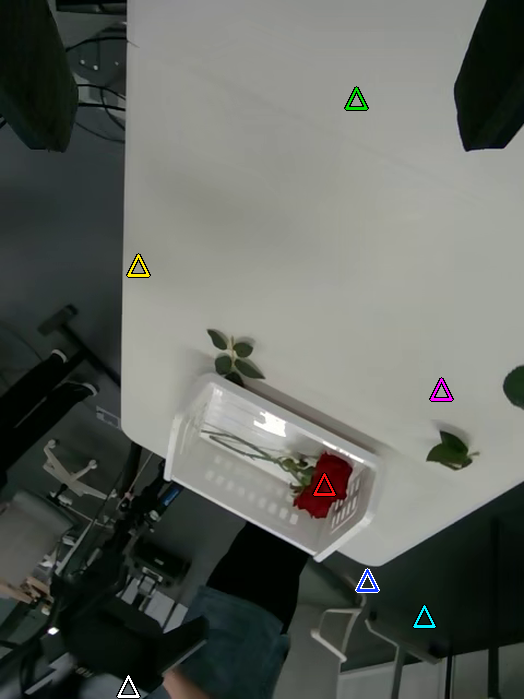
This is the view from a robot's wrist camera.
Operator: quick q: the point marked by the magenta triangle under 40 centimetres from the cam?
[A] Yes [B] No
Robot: [B] No
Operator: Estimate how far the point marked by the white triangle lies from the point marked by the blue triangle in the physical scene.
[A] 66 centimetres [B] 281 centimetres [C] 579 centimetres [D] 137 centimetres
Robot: [B] 281 centimetres
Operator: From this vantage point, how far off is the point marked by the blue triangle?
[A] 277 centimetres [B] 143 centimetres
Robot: [A] 277 centimetres
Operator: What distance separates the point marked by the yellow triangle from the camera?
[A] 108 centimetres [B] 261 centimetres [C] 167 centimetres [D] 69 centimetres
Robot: [D] 69 centimetres
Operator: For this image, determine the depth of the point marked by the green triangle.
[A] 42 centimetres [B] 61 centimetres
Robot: [A] 42 centimetres
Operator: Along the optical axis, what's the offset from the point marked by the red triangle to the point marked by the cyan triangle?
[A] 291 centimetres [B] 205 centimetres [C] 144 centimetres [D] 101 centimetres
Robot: [B] 205 centimetres
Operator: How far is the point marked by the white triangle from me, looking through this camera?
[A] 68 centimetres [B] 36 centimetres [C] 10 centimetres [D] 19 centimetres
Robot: [B] 36 centimetres
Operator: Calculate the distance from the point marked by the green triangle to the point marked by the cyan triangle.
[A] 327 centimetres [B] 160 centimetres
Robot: [A] 327 centimetres
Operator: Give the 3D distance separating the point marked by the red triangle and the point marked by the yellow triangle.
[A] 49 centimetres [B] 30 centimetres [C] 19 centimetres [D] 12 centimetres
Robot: [A] 49 centimetres
